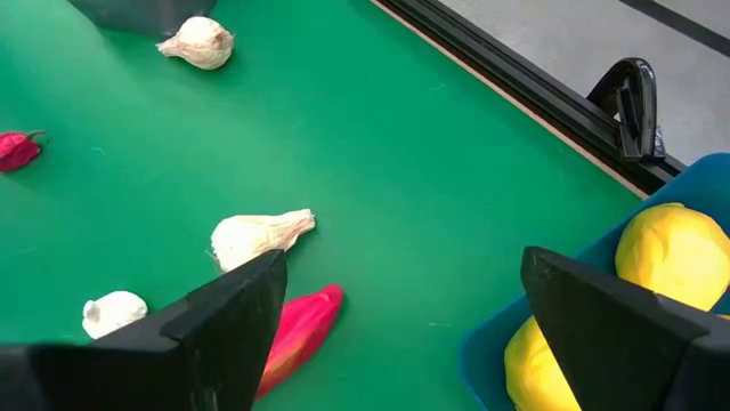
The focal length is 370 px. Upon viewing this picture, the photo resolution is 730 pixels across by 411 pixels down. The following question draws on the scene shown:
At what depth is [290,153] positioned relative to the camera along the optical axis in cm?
29.2

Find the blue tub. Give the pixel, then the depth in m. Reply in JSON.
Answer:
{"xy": [485, 349], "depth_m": 0.230}

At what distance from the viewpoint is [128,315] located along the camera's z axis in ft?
0.783

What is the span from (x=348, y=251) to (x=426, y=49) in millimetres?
185

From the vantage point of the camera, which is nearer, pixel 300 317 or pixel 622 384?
pixel 622 384

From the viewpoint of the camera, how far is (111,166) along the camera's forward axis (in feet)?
0.985

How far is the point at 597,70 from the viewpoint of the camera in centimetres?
126.7

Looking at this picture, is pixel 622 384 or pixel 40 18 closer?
pixel 622 384

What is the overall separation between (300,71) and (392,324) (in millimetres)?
220

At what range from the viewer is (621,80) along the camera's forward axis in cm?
26.7

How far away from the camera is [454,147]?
0.282m

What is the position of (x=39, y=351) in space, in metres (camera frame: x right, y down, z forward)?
(-0.031, 0.014, 0.035)

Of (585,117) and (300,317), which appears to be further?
(585,117)

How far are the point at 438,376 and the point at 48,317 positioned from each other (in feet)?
0.895

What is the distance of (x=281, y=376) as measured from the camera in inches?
8.65

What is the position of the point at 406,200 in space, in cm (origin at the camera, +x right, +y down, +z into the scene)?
(3.1, -0.4, 27.0)

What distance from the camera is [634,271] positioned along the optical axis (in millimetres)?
204

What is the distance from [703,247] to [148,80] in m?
0.414
